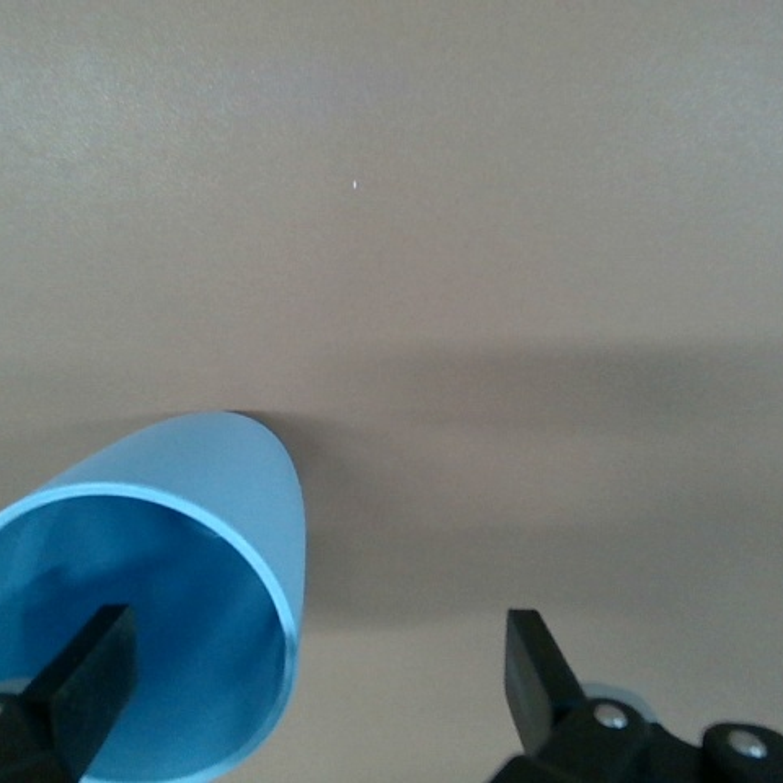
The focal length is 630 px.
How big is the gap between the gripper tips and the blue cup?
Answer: Roughly 66 mm
